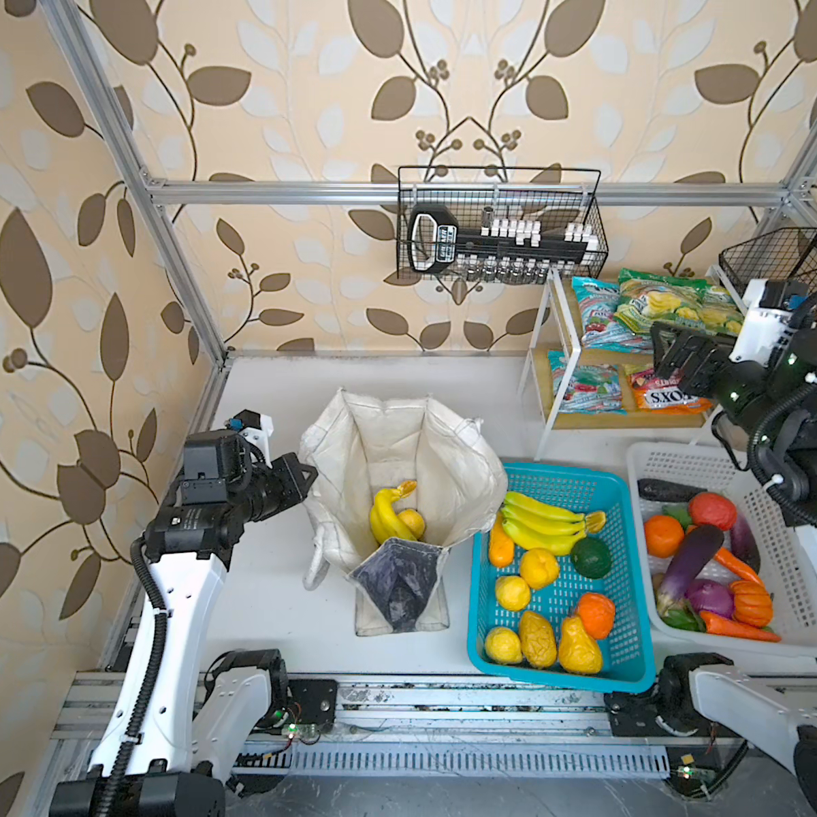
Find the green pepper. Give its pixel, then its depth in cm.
(684, 617), 77.7 cm
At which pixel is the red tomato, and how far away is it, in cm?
(708, 508), 89.6 cm
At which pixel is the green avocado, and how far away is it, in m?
(589, 555), 0.844 m
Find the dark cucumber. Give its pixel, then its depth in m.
(664, 491), 0.942 m
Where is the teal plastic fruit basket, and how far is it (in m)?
(556, 594), 0.869 m
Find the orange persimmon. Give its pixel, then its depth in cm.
(597, 611), 78.4 cm
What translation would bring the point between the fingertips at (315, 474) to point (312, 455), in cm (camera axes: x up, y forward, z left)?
2.7, 1.2, 0.7
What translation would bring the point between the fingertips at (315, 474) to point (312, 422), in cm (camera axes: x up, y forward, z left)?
7.9, 0.0, 0.4
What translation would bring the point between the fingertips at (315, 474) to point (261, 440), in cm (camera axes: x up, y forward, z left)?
5.7, -7.4, 5.8
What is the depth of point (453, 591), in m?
0.868
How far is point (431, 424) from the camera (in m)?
0.821
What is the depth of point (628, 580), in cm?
79.7
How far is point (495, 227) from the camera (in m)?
0.834
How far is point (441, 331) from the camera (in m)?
1.213
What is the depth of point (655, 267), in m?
1.078
